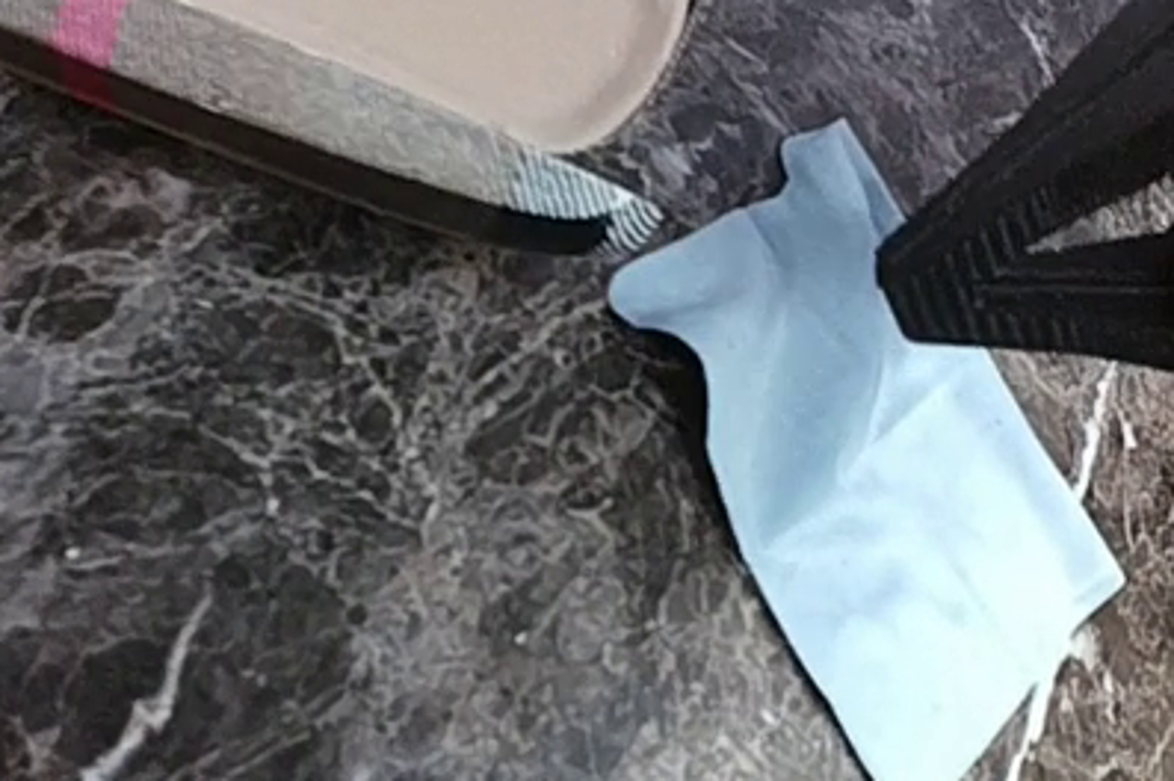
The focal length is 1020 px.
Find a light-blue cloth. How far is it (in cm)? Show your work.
Location: (924, 554)
Edges: (719, 220), (1016, 707)
Apparent size = sqrt((1016 - 719)**2 + (707 - 220)**2) = 570 px
Real size ~ 12.7 cm
Depth = focal length * real size / apparent size = 1020 * 12.7 / 570 = 22.7 cm
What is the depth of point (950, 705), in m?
0.20
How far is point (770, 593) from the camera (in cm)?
18.8
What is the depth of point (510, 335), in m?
0.19
